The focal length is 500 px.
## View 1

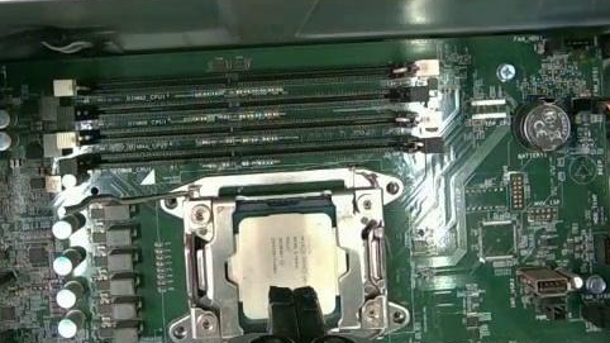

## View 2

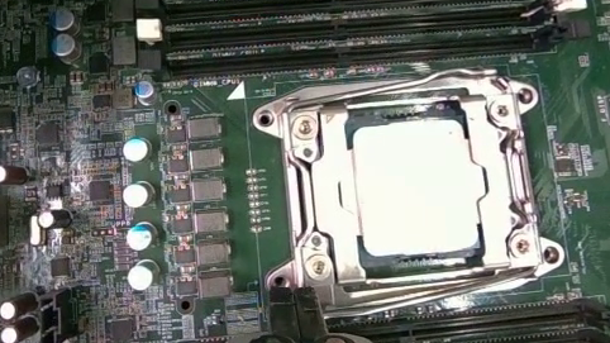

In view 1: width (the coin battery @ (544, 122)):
23 mm
